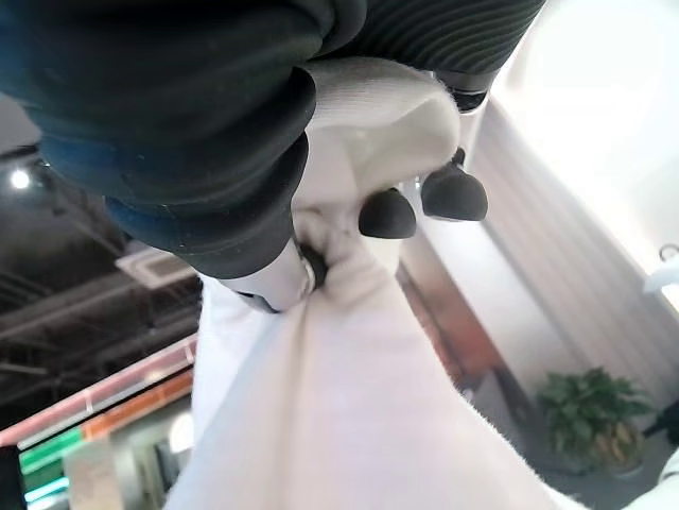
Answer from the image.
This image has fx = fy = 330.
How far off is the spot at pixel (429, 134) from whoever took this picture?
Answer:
About 105 mm from the camera.
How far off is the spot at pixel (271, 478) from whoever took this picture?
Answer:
About 80 mm from the camera.
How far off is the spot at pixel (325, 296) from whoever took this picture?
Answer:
About 116 mm from the camera.
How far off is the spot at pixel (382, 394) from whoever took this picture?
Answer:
About 101 mm from the camera.
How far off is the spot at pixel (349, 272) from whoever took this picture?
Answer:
About 118 mm from the camera.
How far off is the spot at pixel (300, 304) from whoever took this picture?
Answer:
About 115 mm from the camera.
